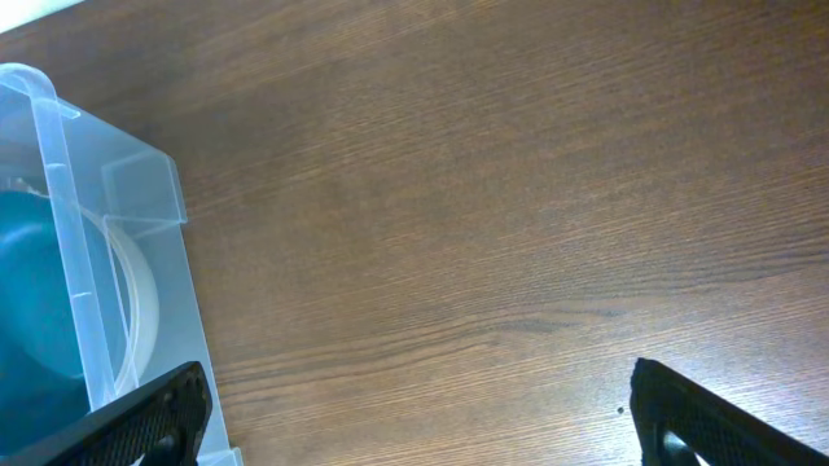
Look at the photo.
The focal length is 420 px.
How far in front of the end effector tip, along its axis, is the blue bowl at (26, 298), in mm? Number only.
239
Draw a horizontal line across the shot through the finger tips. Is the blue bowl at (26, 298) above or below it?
above
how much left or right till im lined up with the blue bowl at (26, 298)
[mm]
345 left
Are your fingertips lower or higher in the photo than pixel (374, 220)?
lower
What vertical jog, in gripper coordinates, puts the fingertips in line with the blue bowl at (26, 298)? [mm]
138 down
